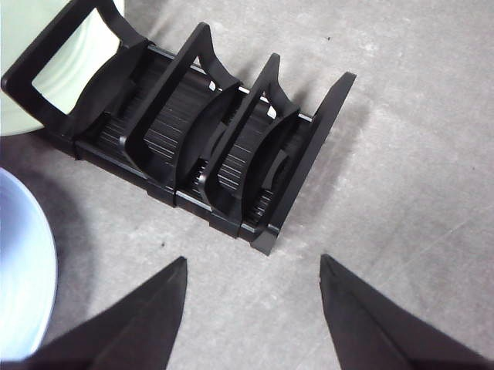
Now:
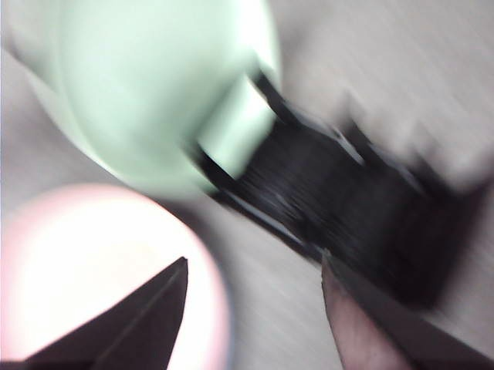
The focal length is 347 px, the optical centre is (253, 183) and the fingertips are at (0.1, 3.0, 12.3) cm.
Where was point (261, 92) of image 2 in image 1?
[103, 18]
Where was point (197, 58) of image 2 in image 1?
out of view
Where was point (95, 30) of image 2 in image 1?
out of view
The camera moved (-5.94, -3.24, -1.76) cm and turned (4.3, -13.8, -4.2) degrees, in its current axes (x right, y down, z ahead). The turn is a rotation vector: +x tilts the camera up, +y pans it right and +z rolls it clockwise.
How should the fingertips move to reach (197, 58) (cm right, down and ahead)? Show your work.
In image 1: out of view, so can't triangulate
Depth ~ 31.7 cm
Right of the camera = (x - centre x) * depth / focal length = (197 - 253) * 31.7 / 347 = -5.1 cm
Down from the camera = (y - centre y) * depth / focal length = (58 - 183) * 31.7 / 347 = -11.4 cm
Offset = (right, down, depth) - fingertips = (-5.1, -11.4, 31.7) - (0.1, 3.0, 12.3) = (-5.2, -14.4, 19.4) cm
If I closed now, would that point be between the fingertips? no
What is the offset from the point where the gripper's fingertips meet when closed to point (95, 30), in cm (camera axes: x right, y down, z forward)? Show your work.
In image 1: out of view, so can't triangulate
Depth ~ 24.5 cm
Right of the camera = (x - centre x) * depth / focal length = (95 - 253) * 24.5 / 347 = -11.2 cm
Down from the camera = (y - centre y) * depth / focal length = (30 - 183) * 24.5 / 347 = -10.8 cm
Offset = (right, down, depth) - fingertips = (-11.2, -10.8, 24.5) - (0.1, 3.0, 12.3) = (-11.3, -13.8, 12.2) cm
If I closed now, would that point be between the fingertips? no
